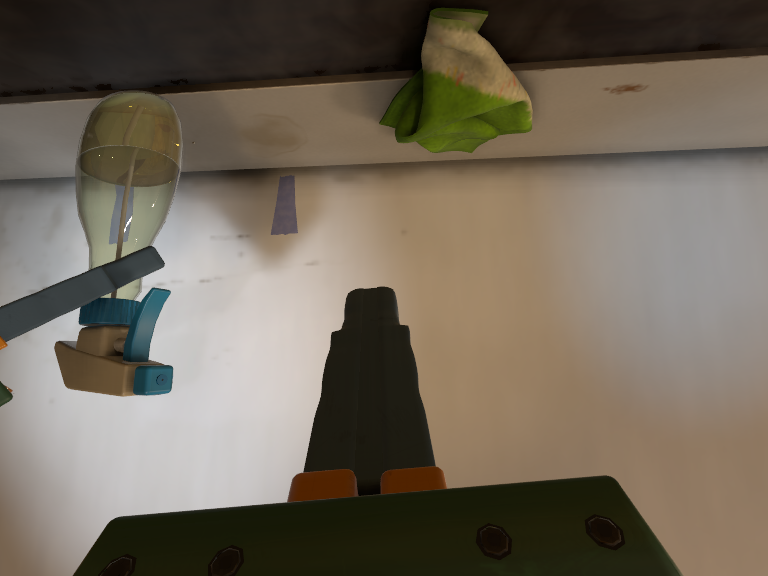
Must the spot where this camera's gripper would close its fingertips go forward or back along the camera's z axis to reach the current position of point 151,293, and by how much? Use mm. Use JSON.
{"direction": "forward", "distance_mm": 77}

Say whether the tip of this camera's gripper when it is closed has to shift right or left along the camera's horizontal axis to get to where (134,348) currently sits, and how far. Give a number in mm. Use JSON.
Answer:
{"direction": "left", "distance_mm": 161}

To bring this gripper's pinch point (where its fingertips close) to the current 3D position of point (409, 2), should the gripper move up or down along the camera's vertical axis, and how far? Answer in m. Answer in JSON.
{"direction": "up", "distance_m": 0.213}

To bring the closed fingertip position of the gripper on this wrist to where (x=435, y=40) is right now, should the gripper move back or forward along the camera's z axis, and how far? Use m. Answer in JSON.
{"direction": "forward", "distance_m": 0.111}

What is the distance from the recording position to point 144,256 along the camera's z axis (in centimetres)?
26.5

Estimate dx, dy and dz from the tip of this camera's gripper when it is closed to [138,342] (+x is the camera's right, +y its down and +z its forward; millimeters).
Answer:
(-160, 29, 80)

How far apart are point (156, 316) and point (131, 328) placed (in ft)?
0.053

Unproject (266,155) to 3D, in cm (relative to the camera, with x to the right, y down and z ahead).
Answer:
(-14.8, -16.7, 46.3)

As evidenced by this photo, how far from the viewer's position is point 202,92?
347 mm

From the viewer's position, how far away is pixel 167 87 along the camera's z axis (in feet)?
1.148

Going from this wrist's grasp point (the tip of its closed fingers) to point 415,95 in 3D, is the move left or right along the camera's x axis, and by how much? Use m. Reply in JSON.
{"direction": "right", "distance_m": 0.034}

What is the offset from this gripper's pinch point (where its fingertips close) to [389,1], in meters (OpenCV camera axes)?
(0.009, -0.213, 0.096)

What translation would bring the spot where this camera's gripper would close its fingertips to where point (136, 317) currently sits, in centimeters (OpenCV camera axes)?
(-16.1, 1.2, 7.9)

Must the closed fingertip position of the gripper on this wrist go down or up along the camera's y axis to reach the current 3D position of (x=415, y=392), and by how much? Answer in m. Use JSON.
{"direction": "down", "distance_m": 0.020}

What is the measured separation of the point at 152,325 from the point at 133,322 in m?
0.011

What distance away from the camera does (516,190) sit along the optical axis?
478 millimetres

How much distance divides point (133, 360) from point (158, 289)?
0.050 metres

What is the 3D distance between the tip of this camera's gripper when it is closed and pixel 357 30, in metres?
0.242

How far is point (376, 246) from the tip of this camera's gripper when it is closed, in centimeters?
32.1

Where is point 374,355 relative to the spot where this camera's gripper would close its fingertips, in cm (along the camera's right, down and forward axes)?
(0.2, 1.3, -5.4)
